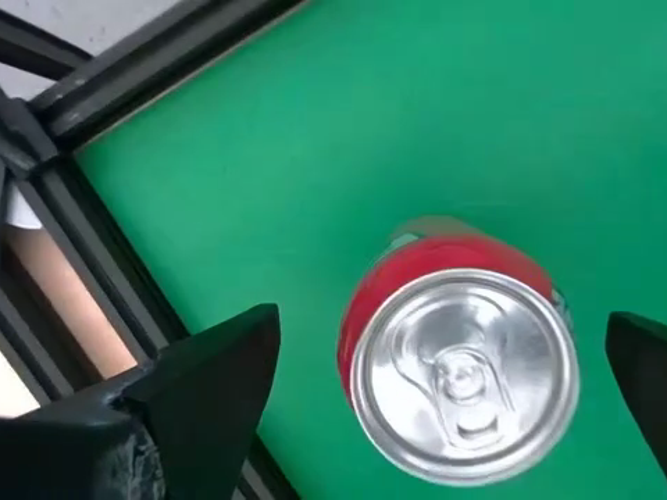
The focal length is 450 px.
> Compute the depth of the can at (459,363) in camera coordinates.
110 mm
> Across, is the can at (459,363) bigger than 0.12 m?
no
